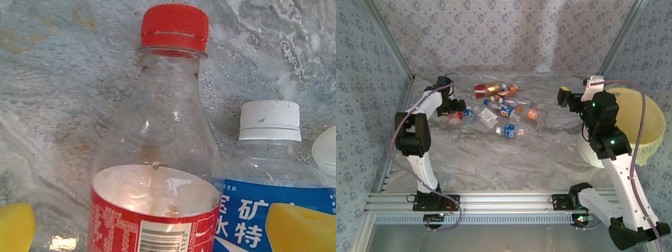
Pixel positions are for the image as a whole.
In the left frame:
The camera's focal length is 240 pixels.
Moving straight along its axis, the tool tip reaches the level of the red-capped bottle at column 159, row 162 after 0.016 m.
